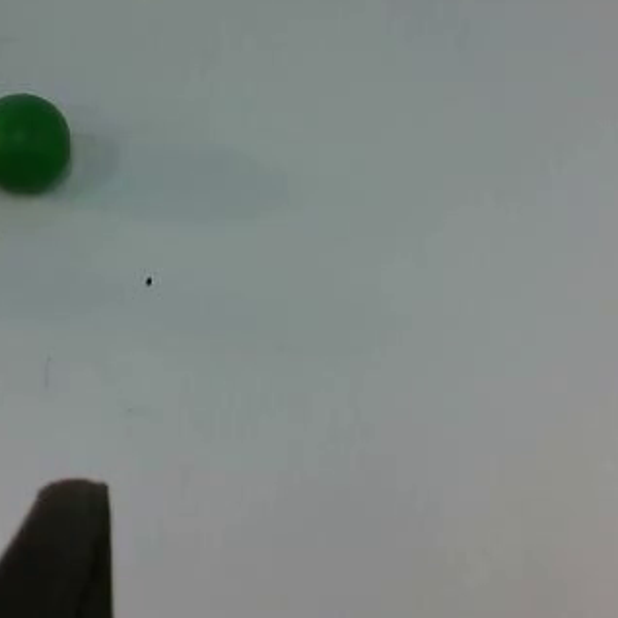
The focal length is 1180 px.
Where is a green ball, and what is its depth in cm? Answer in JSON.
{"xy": [18, 137], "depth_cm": 49.9}
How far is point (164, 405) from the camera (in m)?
0.453
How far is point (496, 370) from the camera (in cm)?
45.9
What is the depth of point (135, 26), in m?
0.600
